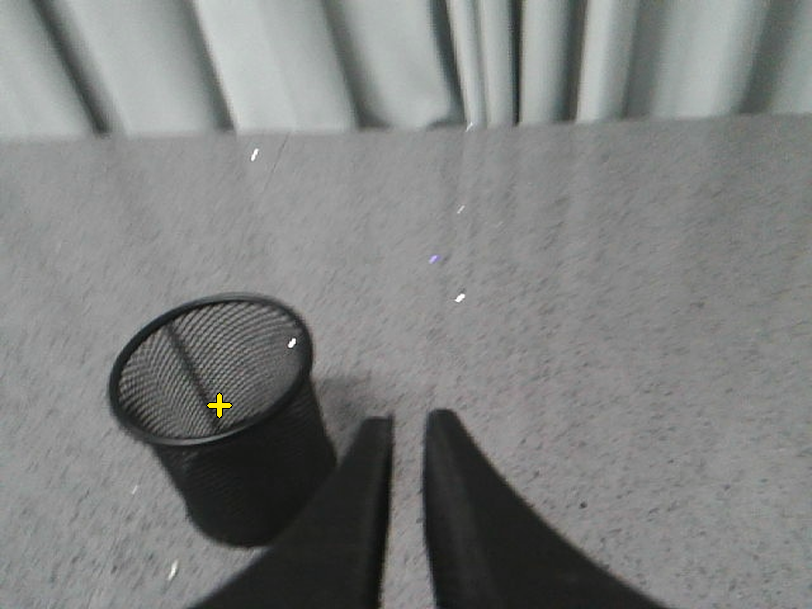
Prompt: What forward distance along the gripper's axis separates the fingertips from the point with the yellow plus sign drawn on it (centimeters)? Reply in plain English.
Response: 20.7 cm from the fingertips.

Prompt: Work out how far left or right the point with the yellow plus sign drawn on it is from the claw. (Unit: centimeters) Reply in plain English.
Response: My estimate is 10.5 cm left.

